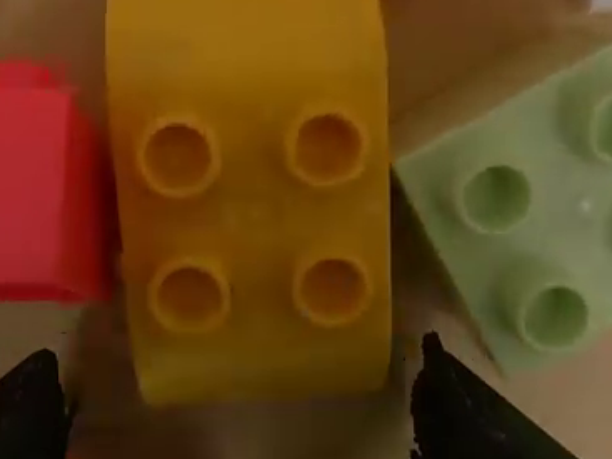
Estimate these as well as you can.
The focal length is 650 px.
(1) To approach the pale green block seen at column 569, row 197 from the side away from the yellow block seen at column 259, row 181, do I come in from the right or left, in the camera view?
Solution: Right
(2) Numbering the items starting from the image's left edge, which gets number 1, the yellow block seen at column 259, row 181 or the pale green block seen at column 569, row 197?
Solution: The yellow block
